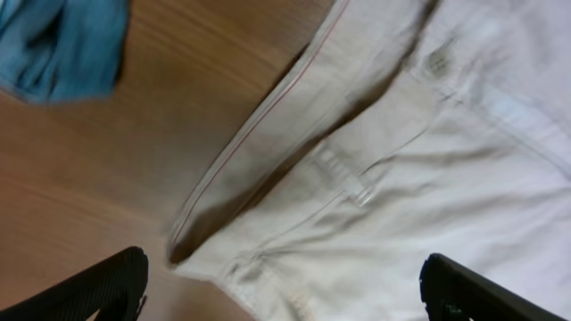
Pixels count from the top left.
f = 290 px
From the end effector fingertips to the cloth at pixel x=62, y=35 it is 17 cm.
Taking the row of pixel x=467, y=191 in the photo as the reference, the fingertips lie below it.
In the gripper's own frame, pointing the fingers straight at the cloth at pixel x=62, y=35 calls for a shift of 12 cm left and 7 cm up.
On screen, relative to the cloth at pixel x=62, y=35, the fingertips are lower.
